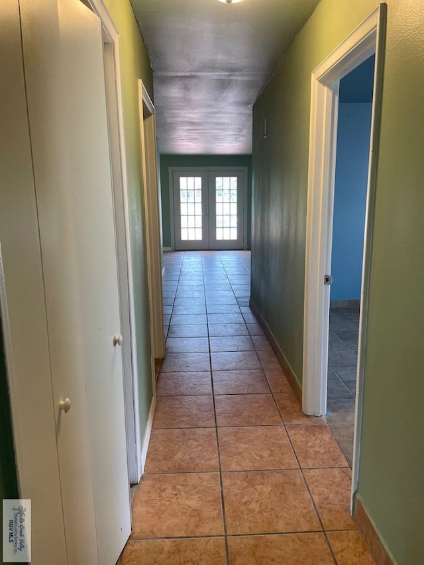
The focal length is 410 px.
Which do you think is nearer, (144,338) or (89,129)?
(89,129)

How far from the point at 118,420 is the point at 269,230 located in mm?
2657

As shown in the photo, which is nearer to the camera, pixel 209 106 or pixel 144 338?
pixel 144 338

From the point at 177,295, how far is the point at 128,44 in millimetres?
4244

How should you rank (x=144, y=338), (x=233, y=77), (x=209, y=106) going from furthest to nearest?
(x=209, y=106) > (x=233, y=77) > (x=144, y=338)

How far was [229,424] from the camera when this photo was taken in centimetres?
260

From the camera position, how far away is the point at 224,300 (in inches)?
223

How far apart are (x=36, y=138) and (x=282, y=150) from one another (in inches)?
101

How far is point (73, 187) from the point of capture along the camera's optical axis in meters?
1.16

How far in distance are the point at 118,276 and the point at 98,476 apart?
31.1 inches

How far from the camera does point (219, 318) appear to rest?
4.82m

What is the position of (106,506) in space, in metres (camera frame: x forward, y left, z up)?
(1.45, 0.37, -0.79)

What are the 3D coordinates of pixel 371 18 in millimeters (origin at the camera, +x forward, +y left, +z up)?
(1530, -596, 982)

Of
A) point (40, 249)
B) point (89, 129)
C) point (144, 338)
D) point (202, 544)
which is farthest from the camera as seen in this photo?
point (144, 338)

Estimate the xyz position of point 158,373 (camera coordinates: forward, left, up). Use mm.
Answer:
(3346, 434, -745)

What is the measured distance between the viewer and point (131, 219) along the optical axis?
2012 mm

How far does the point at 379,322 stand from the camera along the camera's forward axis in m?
1.54

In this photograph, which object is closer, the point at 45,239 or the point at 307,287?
the point at 45,239

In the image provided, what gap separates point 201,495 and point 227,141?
6814 mm

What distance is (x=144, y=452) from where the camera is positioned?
2250 mm

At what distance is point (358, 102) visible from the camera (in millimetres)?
4672

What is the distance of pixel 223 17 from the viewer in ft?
7.38

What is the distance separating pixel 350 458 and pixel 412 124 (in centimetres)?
175
